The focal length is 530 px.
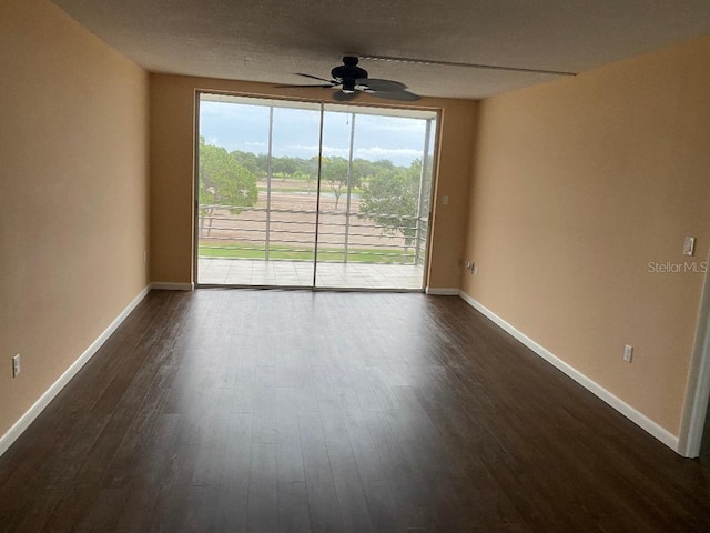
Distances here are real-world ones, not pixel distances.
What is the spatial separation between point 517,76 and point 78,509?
4.35 m

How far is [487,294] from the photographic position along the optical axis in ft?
19.7

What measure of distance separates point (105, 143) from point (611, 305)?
405 cm

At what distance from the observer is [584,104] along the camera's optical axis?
4172mm

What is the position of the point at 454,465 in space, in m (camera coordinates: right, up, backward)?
(0.52, -1.04, -2.79)

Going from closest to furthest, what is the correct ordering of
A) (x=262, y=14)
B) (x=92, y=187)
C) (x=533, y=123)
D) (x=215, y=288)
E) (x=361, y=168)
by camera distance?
(x=262, y=14) → (x=92, y=187) → (x=533, y=123) → (x=215, y=288) → (x=361, y=168)

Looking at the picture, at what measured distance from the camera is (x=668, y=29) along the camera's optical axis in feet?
9.62

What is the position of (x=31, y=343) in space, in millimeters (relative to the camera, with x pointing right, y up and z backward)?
(-1815, -433, -2998)

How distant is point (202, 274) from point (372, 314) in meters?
2.68

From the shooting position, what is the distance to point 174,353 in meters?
4.17

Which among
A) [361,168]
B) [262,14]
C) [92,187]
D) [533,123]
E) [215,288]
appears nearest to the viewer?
[262,14]

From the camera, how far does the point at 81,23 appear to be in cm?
361

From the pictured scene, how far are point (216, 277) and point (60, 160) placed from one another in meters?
3.77

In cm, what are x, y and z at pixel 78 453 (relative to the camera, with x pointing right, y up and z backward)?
(-139, -94, -269)

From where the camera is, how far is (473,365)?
14.2ft

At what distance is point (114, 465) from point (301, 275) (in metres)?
4.94

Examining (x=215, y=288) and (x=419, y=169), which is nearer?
(x=215, y=288)

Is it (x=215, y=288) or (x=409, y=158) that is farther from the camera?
(x=409, y=158)

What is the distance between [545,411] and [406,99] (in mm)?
2472

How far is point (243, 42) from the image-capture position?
3.90 meters

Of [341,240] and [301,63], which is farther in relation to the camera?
[341,240]

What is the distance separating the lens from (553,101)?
4.67 metres

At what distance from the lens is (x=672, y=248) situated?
3.20 metres
